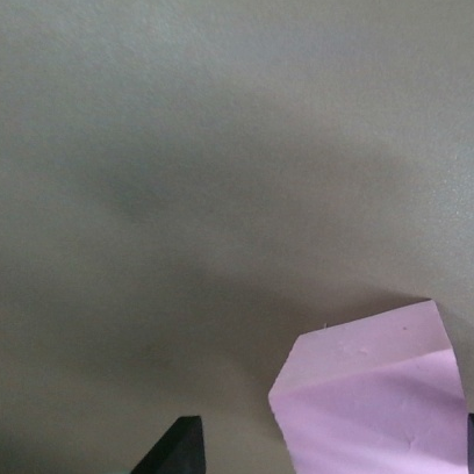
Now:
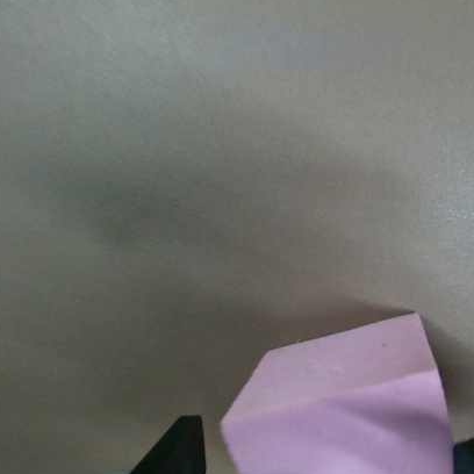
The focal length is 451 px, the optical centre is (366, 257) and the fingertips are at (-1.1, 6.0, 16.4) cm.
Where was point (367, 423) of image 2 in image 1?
[393, 395]
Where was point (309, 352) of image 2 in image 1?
[338, 335]
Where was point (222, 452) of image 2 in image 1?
[270, 421]
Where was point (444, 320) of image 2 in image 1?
[452, 309]
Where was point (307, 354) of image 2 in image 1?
[336, 337]
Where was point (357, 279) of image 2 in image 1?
[374, 271]
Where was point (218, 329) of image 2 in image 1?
[251, 315]
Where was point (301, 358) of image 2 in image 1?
[331, 341]
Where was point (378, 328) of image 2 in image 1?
[398, 313]
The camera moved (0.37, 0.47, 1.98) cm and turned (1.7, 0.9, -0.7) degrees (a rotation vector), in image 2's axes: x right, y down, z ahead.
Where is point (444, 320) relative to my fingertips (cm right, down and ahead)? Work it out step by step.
In image 1: (452, 309)
Lens distortion: small
With the camera's turn undone = (452, 309) rotated by (-1.7, -0.9, 0.7) degrees = (444, 323)
Disparity in y = 323 − 320 = 3 px, too small to triangulate
Estimated depth ≈ 17.9 cm
Right of the camera = (x − centre x) × depth ÷ focal length = (444 − 366) × 17.9 ÷ 451 = 3.1 cm
Down from the camera = (y − centre y) × depth ÷ focal length = (320 − 257) × 17.9 ÷ 451 = 2.5 cm
From the fingertips = (right, down, depth) − fingertips = (3.1, 2.5, 17.9) − (-1.1, 6.0, 16.4) = (4.2, -3.5, 1.5) cm
If I closed now, would that point be between the fingertips? no
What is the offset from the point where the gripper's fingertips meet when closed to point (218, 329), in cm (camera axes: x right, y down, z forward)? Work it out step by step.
In image 1: (251, 315)
Lens distortion: small
With the camera's turn undone = (251, 315) rotated by (-1.7, -0.9, 0.7) degrees = (242, 327)
Disparity in x = 242 − 218 = 24 px
Pixels from centre = 242 − 366 = -124 px
Depth = (focal length × move right − pixels from centre × move ahead) ÷ disparity = (451 × 0.37 − (-124) × 1.98) ÷ 24 = (166.87 − (-245.52)) ÷ 24 = 412.39 ÷ 24 = 17.2 cm
Right of the camera = (x − centre x) × depth ÷ focal length = (218 − 366) × 17.2 ÷ 451 = -5.6 cm
Down from the camera = (y − centre y) × depth ÷ focal length = (329 − 257) × 17.2 ÷ 451 = 2.7 cm
From the fingertips = (right, down, depth) − fingertips = (-5.6, 2.7, 17.2) − (-1.1, 6.0, 16.4) = (-4.5, -3.3, 0.8) cm
If I closed now, would that point be between the fingertips? no
